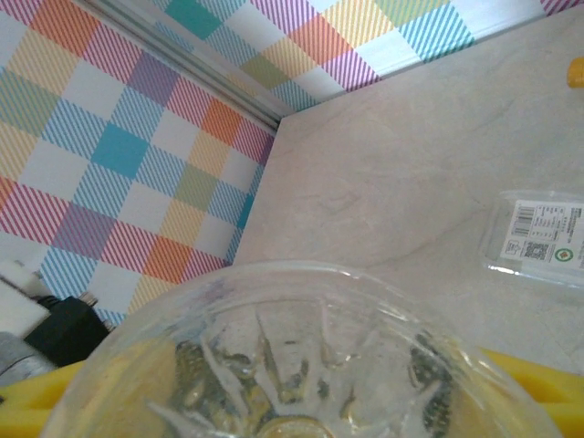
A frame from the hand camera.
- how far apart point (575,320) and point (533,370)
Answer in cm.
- 33.1 cm
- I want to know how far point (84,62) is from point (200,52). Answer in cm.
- 22.6 cm
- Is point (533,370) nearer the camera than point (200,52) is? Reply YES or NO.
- YES
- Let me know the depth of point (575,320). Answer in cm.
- 31.8 cm
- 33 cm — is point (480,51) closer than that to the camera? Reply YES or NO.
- NO
